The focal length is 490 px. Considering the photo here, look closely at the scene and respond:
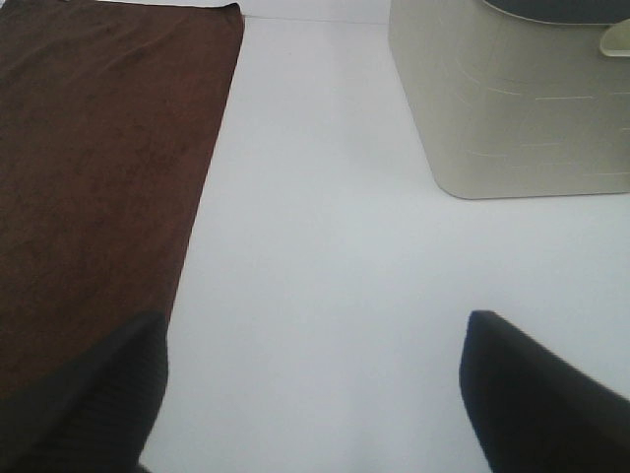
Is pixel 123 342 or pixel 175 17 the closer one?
pixel 123 342

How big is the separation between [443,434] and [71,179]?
15.56 inches

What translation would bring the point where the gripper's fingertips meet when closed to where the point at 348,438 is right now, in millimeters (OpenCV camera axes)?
(22, 113, 206)

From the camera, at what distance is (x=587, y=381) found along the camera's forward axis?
0.278ft

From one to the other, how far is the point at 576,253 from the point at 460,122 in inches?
6.01

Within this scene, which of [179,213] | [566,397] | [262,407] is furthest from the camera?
[179,213]

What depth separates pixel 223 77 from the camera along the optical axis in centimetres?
59.1

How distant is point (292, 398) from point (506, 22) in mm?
292

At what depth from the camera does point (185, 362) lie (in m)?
0.361

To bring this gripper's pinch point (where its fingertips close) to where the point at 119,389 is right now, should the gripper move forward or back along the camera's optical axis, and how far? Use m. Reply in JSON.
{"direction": "back", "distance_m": 0.027}

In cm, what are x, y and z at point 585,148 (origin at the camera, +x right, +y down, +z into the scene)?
(22.6, -5.9, 41.5)

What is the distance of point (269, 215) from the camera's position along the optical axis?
1.486 ft

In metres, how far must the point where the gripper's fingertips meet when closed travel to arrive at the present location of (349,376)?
0.248

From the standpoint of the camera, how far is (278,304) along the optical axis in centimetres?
39.2

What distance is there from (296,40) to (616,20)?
41.0 cm

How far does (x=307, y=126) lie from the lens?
1.760ft

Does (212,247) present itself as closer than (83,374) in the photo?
No

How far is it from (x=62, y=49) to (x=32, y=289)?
0.355 m

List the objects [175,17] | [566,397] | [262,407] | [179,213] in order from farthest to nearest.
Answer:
[175,17] → [179,213] → [262,407] → [566,397]

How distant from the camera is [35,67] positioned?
59.4 cm

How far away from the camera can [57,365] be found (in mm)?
357

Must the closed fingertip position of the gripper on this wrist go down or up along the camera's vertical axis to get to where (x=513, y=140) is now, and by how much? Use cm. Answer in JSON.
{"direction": "up", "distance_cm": 9.6}

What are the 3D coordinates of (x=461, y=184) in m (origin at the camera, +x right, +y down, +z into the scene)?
(0.134, -0.032, 0.454)

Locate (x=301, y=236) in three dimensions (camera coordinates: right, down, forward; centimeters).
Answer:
(-1.2, 1.6, 43.7)

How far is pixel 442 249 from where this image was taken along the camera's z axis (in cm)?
43.0

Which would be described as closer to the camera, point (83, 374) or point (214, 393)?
point (83, 374)

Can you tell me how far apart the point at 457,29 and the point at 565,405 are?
36.2cm
